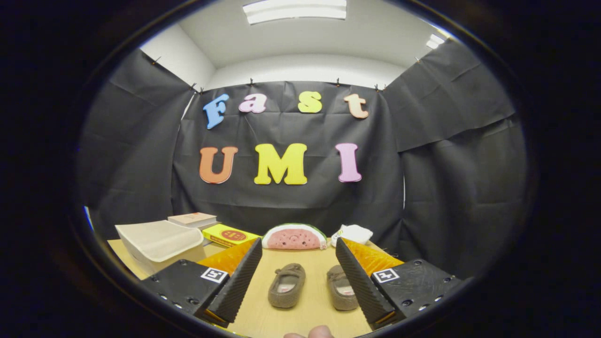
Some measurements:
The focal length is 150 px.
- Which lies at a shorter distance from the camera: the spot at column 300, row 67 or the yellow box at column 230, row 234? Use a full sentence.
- Measured from the camera, the closer of the spot at column 300, row 67 and the yellow box at column 230, row 234 is the yellow box at column 230, row 234.
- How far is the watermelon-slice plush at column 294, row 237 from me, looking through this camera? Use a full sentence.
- The z-distance from the camera to the watermelon-slice plush at column 294, row 237 is 59.4cm.
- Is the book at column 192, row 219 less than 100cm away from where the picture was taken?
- Yes
